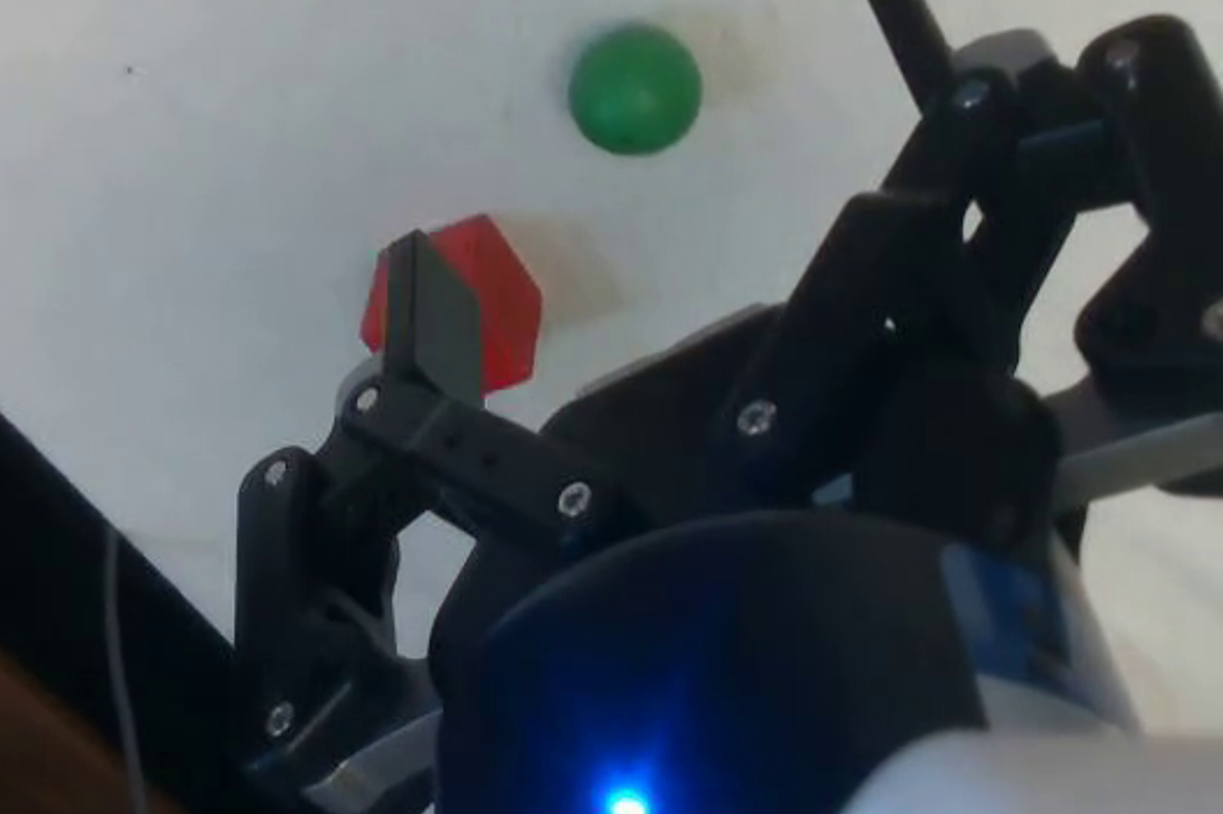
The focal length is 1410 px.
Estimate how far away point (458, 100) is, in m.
0.509
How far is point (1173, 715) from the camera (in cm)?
72.2
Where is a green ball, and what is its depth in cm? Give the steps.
Location: (637, 84)
Endpoints: (576, 121), (694, 62)
Size in pixels = sqrt((694 - 576)^2 + (121 - 62)^2) = 132 px
Real size ≈ 4.3 cm
Distance from the camera = focal length * real size / size in pixels = 1410 * 4.3 / 132 = 45.9 cm
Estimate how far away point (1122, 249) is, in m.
0.519
